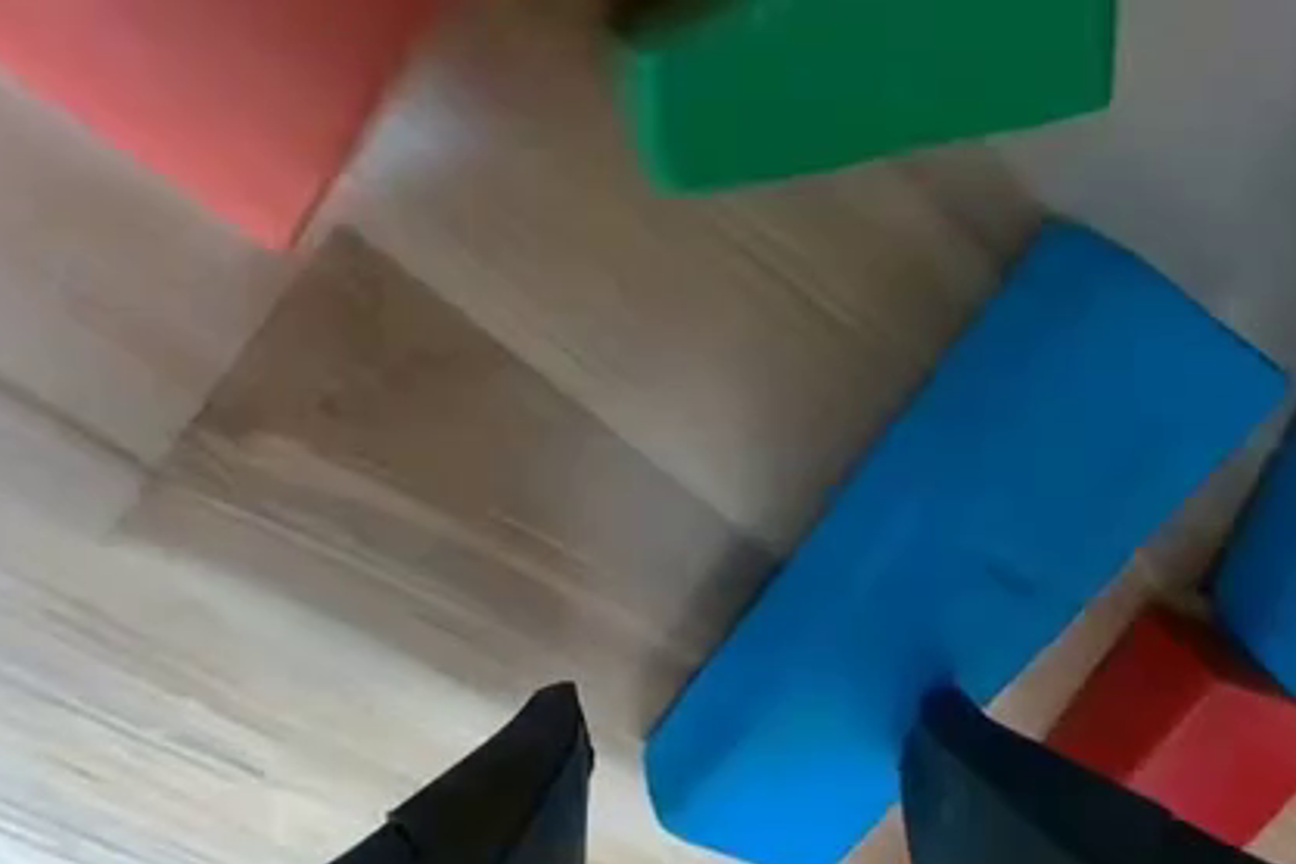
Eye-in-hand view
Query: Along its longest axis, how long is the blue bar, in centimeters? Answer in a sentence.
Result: I'd say 7.7 centimetres.
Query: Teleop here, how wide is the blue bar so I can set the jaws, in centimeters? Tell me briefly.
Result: Close to 2.9 centimetres.
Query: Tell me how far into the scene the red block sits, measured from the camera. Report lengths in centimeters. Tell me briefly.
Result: Maybe 11.8 centimetres.
